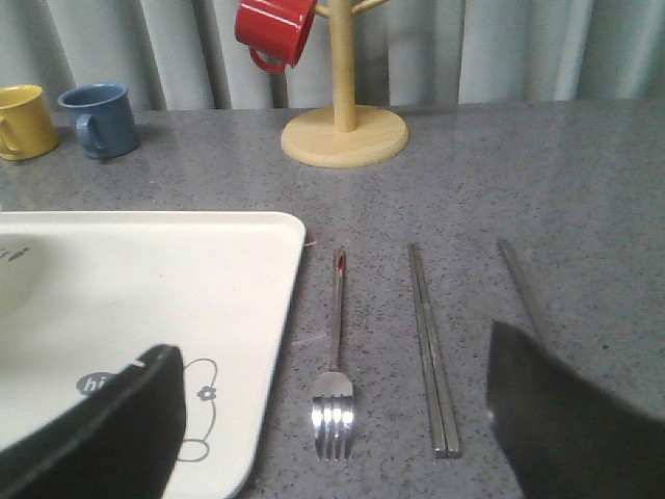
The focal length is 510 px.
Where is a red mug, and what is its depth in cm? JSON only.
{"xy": [275, 26], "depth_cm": 50.9}
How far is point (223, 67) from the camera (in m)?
0.687
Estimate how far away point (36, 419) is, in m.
0.309
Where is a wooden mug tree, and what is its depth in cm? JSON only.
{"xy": [347, 134], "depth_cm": 58.1}
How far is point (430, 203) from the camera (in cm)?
47.5
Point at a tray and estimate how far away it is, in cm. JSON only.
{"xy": [100, 286], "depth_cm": 40.5}
